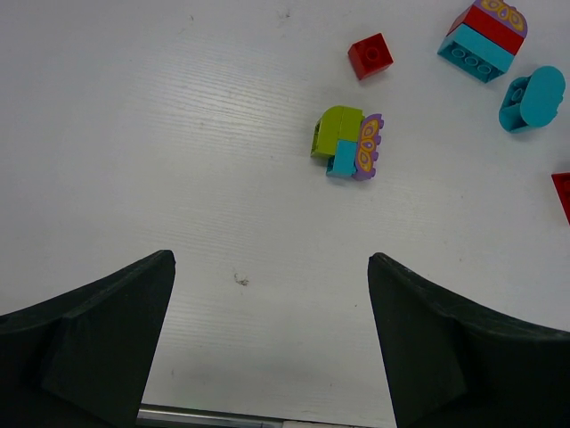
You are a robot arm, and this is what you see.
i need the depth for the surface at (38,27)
32.9 cm

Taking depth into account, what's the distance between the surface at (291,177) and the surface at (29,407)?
30.1 cm

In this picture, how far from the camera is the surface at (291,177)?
35.3 cm

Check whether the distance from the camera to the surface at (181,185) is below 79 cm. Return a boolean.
true

